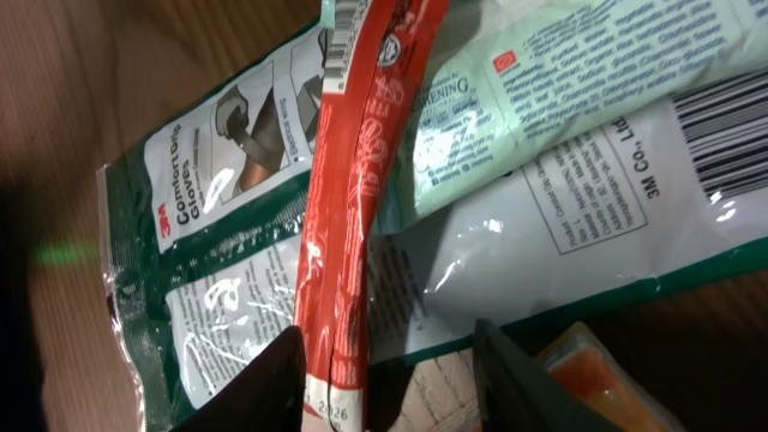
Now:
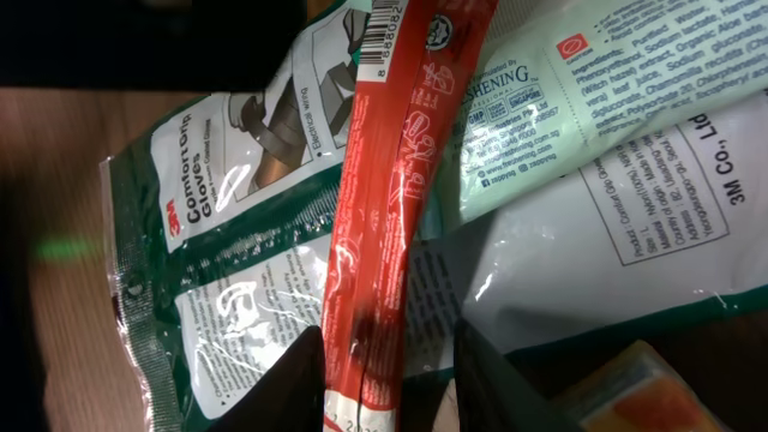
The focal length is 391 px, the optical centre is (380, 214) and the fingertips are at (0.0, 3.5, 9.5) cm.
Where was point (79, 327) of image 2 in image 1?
[76, 327]
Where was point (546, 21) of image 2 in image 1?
[485, 39]
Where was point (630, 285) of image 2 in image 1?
[567, 271]
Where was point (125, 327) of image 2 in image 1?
[119, 325]
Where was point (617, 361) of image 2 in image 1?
[558, 340]
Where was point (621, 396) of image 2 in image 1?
[551, 367]
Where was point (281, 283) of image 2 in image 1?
[262, 278]
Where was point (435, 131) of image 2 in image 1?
[387, 136]
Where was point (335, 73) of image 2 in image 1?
[310, 86]
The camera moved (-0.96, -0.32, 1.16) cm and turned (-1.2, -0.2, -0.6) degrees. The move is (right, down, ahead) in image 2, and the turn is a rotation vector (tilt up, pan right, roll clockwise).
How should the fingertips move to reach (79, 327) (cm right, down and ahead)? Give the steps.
Same point in image 1: (76, 327)
Lens distortion: small, but the point shifts too little to triangulate reliably
Depth by eye ≈ 20.5 cm
Right of the camera ≈ -16.0 cm
Down from the camera ≈ 6.0 cm
Offset = (right, down, depth) - fingertips = (-16.0, 6.0, 20.5) - (0.0, 3.5, 9.5) = (-16.0, 2.5, 11.0) cm
Between the fingers? no
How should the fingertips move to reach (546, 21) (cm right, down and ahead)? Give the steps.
Same point in image 1: (485, 39)
Lens distortion: small
Corrected for the turn = (485, 39) rotated by (1.2, 0.2, 0.6) degrees = (489, 30)
Disparity in x = 489 - 546 = -57 px
Pixels from centre = 489 - 380 = 109 px
Depth = (focal length * move right - pixels from centre * move ahead) / disparity = (391 * (-0.96) - 109 * 1.16) / (-57) = (-375.36 - 126.44) / (-57) = -501.8 / (-57) = 8.8 cm
Right of the camera = (x - centre x) * depth / focal length = (546 - 380) * 8.8 / 391 = 3.7 cm
Down from the camera = (y - centre y) * depth / focal length = (21 - 214) * 8.8 / 391 = -4.3 cm
Offset = (right, down, depth) - fingertips = (3.7, -4.3, 8.8) - (0.0, 3.5, 9.5) = (3.7, -7.8, -0.7) cm
Between the fingers? no
